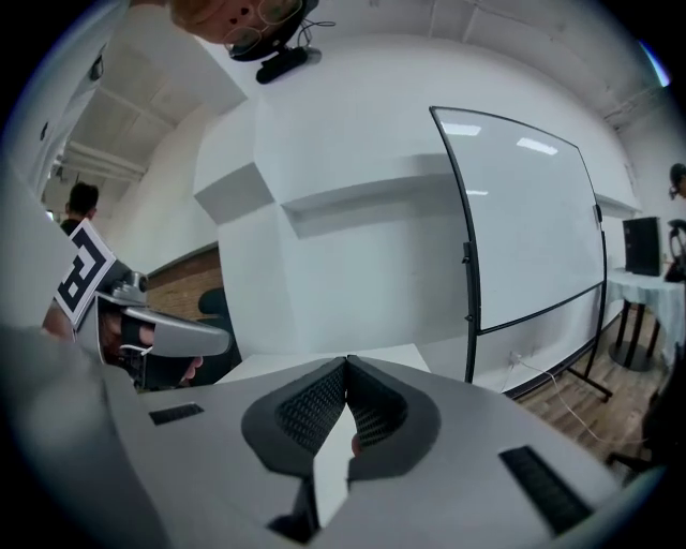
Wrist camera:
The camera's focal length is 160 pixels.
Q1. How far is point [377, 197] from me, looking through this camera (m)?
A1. About 0.780 m.

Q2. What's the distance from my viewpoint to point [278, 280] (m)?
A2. About 0.687 m.

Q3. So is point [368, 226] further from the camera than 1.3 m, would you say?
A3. No.

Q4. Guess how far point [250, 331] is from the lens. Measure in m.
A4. About 0.728 m.

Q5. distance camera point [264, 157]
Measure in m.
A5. About 0.585 m.

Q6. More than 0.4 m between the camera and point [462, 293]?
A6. Yes.

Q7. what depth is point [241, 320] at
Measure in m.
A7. About 0.733 m.

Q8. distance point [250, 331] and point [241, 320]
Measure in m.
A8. About 0.076 m.

